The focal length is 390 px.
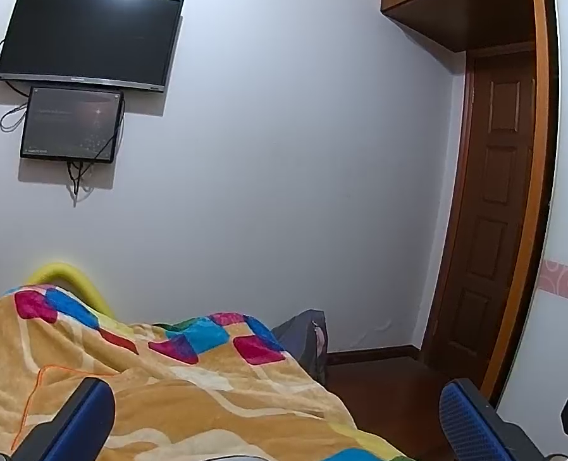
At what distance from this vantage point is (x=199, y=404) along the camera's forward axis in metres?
0.53

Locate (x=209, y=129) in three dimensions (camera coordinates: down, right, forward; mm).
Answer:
(-438, -320, 1624)

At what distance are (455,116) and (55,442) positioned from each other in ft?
8.31

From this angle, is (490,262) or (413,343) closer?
(490,262)

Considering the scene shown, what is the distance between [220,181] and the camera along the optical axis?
5.511 feet

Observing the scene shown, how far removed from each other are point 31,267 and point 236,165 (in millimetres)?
996

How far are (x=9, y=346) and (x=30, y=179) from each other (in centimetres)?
97.2

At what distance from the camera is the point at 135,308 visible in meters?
1.59

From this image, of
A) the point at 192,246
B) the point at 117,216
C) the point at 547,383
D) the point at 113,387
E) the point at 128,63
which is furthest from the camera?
the point at 192,246

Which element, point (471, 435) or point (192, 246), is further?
point (192, 246)

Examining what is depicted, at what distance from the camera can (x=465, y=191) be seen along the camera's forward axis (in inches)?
83.48

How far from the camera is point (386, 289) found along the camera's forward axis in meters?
2.20

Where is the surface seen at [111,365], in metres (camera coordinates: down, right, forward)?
(0.260, -0.341, 0.679)

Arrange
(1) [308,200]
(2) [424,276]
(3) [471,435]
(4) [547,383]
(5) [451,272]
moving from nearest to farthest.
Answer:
(3) [471,435] < (4) [547,383] < (1) [308,200] < (5) [451,272] < (2) [424,276]

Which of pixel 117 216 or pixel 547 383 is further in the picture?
pixel 117 216

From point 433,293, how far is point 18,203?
89.83 inches

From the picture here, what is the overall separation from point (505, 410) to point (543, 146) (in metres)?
0.92

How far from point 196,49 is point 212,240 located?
857 millimetres

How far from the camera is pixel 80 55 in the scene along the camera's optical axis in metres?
1.27

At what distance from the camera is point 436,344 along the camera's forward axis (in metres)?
2.19

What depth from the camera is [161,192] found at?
1.58 metres

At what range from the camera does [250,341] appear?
959 millimetres

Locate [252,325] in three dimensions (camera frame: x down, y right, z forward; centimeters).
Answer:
(25.5, -8.6, 101.8)
